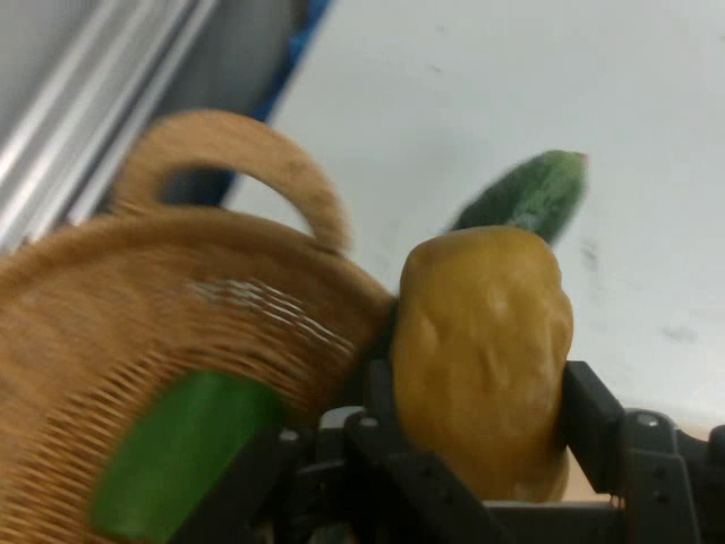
Between the spot at (513,379) and the spot at (113,339), the one lying at greater depth is the spot at (113,339).
Measured from the camera, the closer of the spot at (24,455) and the spot at (702,82) is the spot at (24,455).
In terms of distance to the camera, between the spot at (593,96) and the spot at (227,314) the larger belongs to the spot at (593,96).
The camera sees the spot at (359,306) at a depth of 0.306 m.
